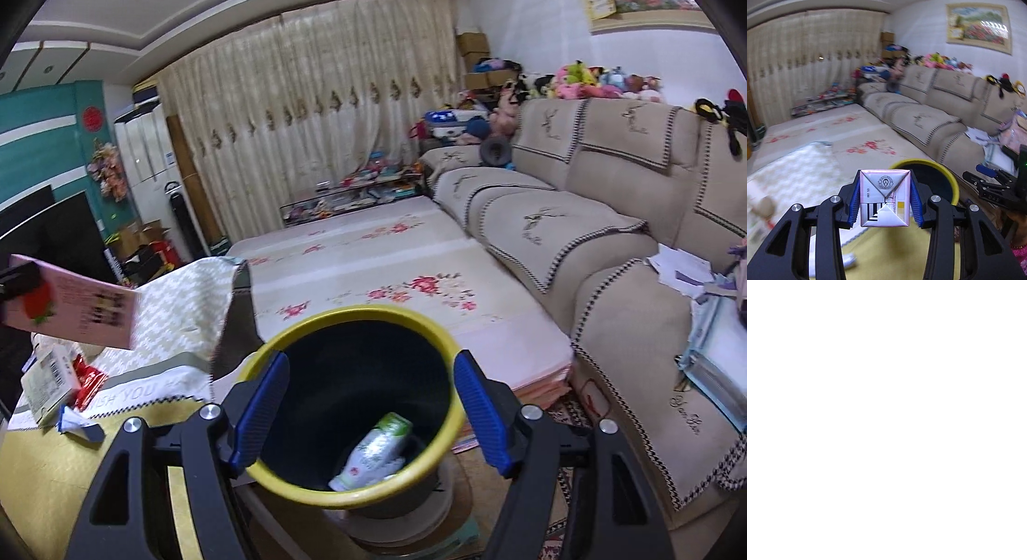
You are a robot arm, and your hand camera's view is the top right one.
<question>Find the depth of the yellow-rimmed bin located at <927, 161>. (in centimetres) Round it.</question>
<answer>45 centimetres.</answer>
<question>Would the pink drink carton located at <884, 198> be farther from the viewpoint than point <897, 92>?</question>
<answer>No.</answer>
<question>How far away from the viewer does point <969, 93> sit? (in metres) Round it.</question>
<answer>1.22 metres.</answer>
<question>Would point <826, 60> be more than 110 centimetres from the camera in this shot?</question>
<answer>Yes.</answer>
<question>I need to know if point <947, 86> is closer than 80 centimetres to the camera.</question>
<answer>No.</answer>
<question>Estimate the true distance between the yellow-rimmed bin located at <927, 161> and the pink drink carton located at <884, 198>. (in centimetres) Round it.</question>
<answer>38 centimetres.</answer>
